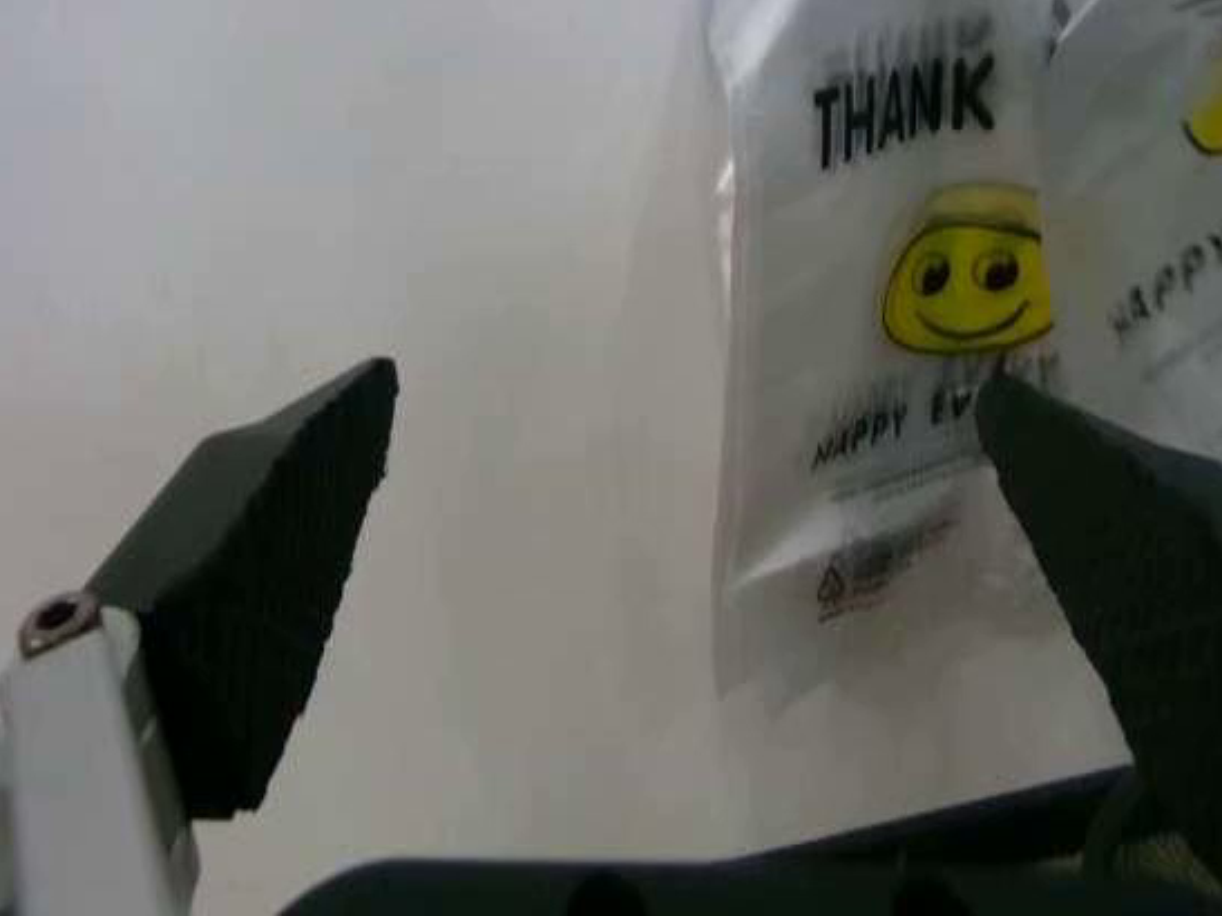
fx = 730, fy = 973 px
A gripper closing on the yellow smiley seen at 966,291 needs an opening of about 8.6 cm.
